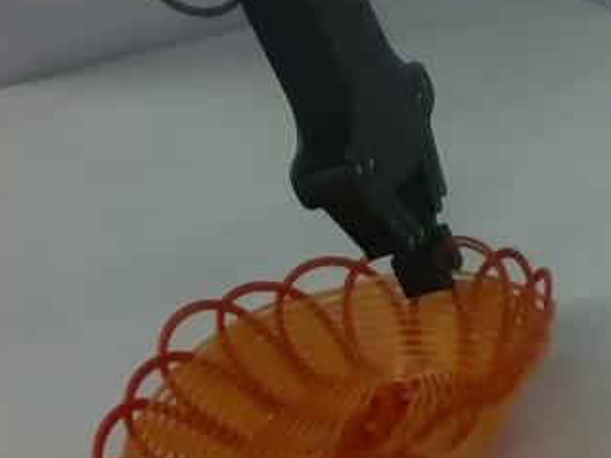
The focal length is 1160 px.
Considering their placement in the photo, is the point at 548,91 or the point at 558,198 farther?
the point at 548,91

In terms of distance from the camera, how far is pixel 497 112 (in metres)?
0.66

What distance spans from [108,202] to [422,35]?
27.5 cm

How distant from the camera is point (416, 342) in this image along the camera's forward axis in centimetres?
43.0

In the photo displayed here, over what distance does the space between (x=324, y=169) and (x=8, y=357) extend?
20.6 cm

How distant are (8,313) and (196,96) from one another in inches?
10.19

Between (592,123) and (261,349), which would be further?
(592,123)

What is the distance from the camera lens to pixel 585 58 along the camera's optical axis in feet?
2.36

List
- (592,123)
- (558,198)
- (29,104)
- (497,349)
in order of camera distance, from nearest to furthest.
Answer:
(497,349) < (558,198) < (592,123) < (29,104)

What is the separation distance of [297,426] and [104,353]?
124mm

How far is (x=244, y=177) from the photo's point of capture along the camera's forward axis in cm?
64.0

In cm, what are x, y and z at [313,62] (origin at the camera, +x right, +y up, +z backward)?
(0.3, 5.2, -36.7)

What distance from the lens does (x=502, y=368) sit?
0.40 meters

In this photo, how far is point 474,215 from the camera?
1.826ft

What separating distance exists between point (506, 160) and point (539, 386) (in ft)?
0.68

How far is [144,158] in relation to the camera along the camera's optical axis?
68.5 cm

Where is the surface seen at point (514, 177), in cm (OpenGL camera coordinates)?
(10.6, 2.7, -58.6)

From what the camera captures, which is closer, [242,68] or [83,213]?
[83,213]

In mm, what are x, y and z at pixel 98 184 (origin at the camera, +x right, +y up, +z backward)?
(-114, 24, -661)

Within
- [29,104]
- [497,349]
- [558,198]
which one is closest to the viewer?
[497,349]

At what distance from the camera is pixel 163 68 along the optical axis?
824mm

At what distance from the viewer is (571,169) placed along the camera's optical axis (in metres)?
0.58

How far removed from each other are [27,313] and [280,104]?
0.25 m
